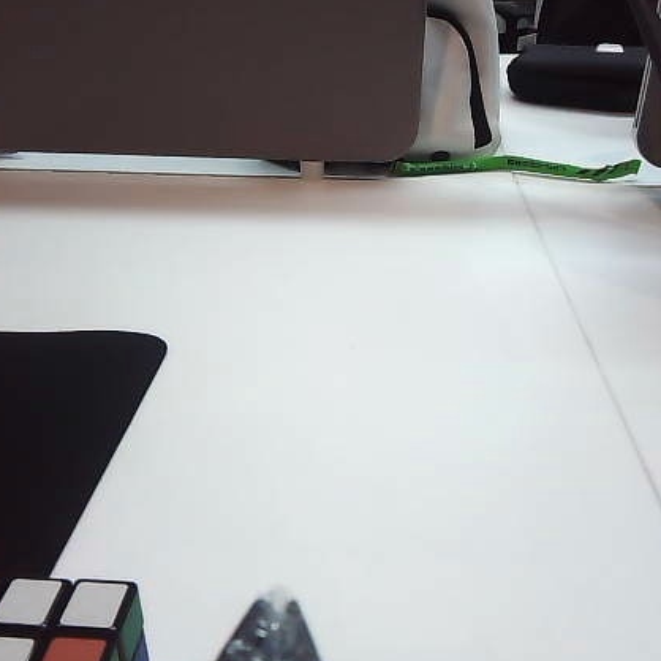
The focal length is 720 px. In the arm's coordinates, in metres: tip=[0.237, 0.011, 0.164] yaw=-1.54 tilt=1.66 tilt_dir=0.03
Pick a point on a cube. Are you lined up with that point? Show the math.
Cube: pixel (24, 653)
Spot straight below the gripper: below the image
Gap right in the image ≈ -0.076 m
Gap up in the image ≈ 0.060 m
Image right, in the arm's axes = (cos(yaw), sin(yaw)) = (cos(-1.54), sin(-1.54)) = (0.031, -1.000)
Image up, in the arm's axes = (-sin(yaw), cos(yaw)) = (1.000, 0.031)
Move = gap right * image right + gap up * image up = -0.076 * (0.031, -1.000) + 0.060 * (1.000, 0.031) = (0.058, 0.078) m
Target = tip + move = (0.237, 0.011) + (0.058, 0.078) = (0.295, 0.089) m
Length of the move = sqrt(0.058^2 + 0.078^2) = 0.097 m
Lined up (within 0.02 m)? 0.097 >= 0.02, so no
